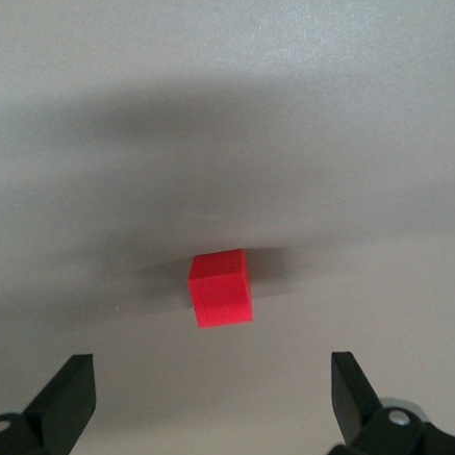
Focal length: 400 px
Quick sanity check: is the small red cube closer than 0.2 m to the end effector tips? Format: JSON
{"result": true}

